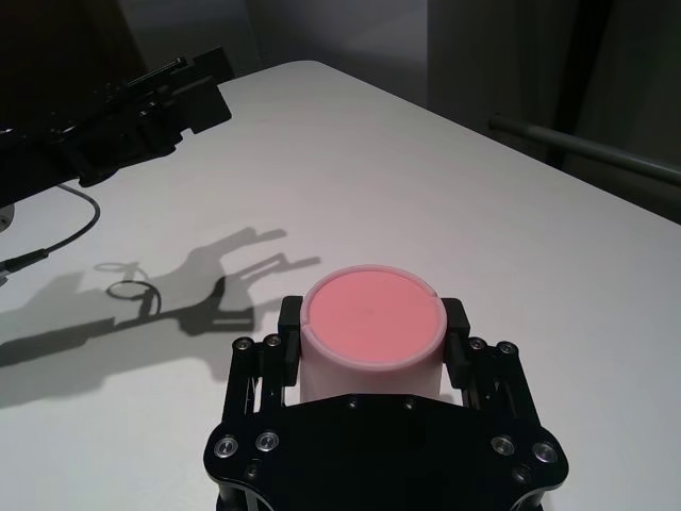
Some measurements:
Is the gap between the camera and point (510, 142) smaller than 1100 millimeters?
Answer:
Yes
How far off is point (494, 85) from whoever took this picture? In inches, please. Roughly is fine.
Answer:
26 inches
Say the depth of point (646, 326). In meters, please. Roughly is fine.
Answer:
0.25 meters
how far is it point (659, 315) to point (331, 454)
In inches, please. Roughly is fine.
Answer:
10 inches
